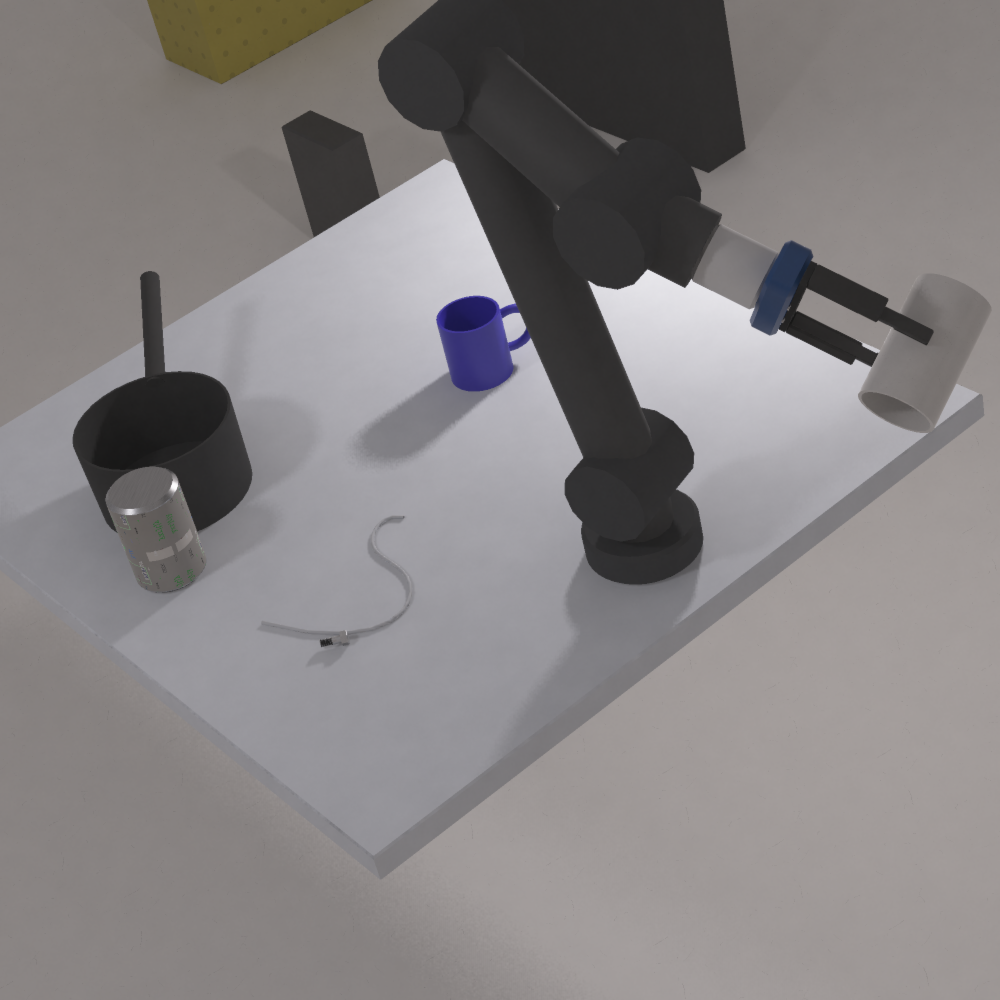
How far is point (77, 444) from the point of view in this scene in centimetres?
233.4

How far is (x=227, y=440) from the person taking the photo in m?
2.31

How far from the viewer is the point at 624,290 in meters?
2.52

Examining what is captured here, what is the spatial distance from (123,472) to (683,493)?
1.866ft

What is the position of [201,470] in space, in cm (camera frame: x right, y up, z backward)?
(-30.5, 3.0, -228.8)

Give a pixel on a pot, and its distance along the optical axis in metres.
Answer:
(166, 429), 2.435 metres

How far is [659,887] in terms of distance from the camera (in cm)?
293.7

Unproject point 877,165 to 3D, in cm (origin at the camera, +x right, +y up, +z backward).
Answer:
(70.9, 62.8, -420.5)

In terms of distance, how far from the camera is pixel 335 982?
9.585ft

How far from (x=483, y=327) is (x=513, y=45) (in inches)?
20.65

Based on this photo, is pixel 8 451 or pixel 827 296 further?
pixel 8 451

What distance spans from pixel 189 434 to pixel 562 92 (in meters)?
2.28

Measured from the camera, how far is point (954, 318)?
177.3cm

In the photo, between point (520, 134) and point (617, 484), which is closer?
point (520, 134)

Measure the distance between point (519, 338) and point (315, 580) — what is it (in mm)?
391

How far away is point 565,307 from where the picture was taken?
198.0cm

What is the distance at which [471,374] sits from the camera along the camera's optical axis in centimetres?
240.5

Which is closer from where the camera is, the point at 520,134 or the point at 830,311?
the point at 520,134
